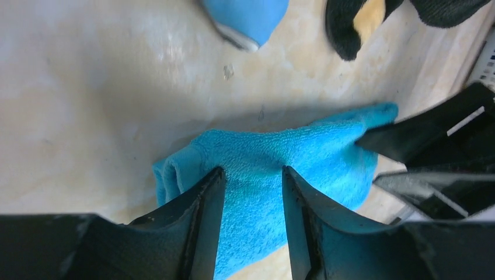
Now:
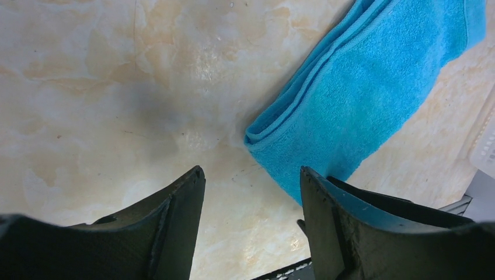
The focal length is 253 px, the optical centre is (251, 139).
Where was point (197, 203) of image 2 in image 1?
on the gripper
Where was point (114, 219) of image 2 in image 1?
on the gripper
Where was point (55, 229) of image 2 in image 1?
on the gripper
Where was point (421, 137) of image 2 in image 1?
hidden
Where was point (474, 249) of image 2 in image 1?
on the gripper
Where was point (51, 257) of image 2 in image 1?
on the gripper
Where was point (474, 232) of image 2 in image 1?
on the gripper
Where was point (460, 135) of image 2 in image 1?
hidden
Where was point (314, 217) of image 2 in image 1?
on the gripper
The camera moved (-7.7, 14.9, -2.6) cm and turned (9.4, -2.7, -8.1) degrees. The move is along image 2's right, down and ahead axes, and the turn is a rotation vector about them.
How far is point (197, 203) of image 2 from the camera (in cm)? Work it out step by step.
Same point in image 1: it moves with the camera, so can't triangulate
Depth by eye ≈ 13.0 cm
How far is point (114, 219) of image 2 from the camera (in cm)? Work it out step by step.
Same point in image 1: it moves with the camera, so can't triangulate
Depth by eye ≈ 7.4 cm
